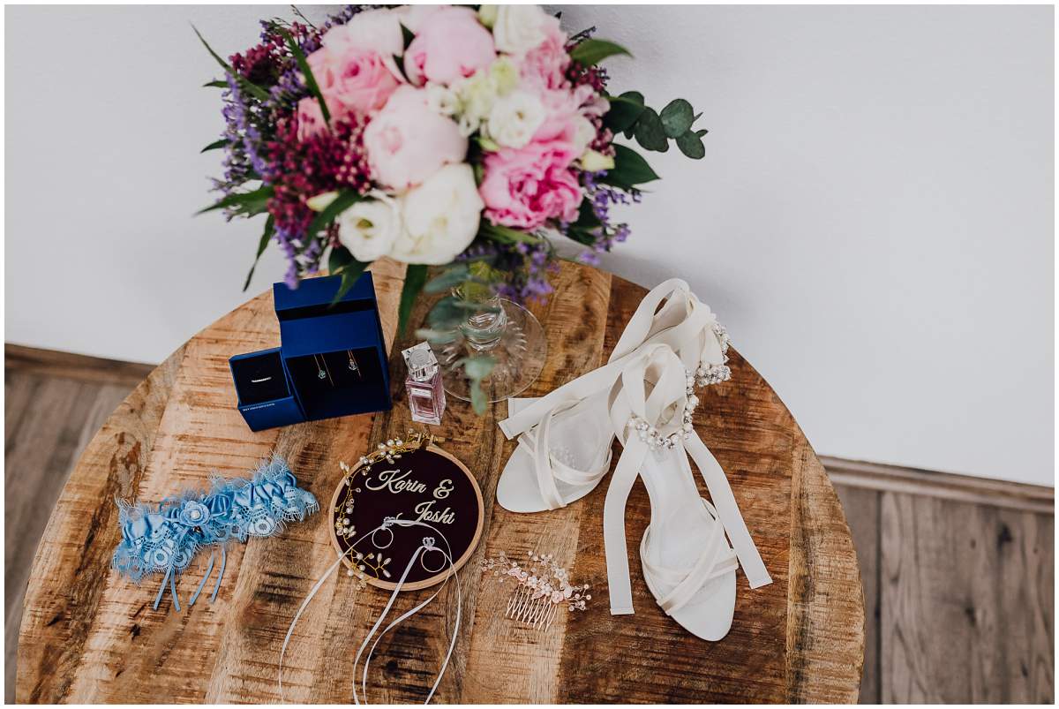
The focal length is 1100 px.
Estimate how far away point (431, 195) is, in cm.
74.3
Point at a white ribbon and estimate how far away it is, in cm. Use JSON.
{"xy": [639, 449], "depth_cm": 96.4}
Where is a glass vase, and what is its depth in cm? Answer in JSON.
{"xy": [498, 343], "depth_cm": 104.4}
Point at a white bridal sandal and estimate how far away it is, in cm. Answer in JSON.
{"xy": [673, 501], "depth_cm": 97.4}
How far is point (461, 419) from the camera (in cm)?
101.9
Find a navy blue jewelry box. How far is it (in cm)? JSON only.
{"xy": [316, 356], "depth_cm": 97.4}
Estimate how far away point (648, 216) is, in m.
1.071
